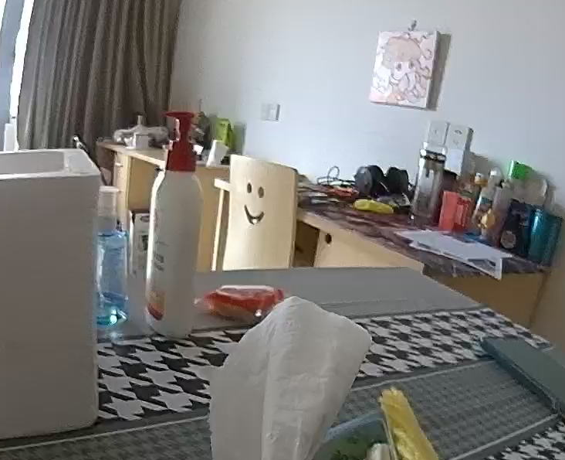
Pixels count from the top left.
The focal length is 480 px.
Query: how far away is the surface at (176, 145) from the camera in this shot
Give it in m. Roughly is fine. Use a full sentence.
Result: Relative to the camera, the surface at (176, 145) sits at a depth of 0.4 m.
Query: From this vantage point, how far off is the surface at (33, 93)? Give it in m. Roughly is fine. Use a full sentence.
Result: The depth of the surface at (33, 93) is 3.2 m.
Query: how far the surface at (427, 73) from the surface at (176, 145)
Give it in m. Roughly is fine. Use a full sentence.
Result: The segment joining the surface at (427, 73) and the surface at (176, 145) has a length of 1.4 m.
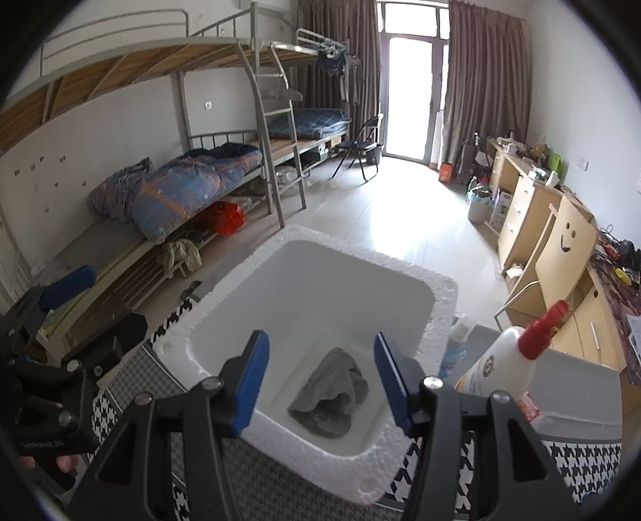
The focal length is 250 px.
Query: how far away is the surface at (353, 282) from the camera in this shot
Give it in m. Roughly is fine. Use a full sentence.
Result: Relative to the camera, the surface at (353, 282) sits at a depth of 0.2 m.
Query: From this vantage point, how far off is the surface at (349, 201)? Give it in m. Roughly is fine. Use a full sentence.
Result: The depth of the surface at (349, 201) is 2.2 m.
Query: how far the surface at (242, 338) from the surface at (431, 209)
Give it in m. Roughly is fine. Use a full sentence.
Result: The segment joining the surface at (242, 338) and the surface at (431, 209) has a length of 2.4 m.
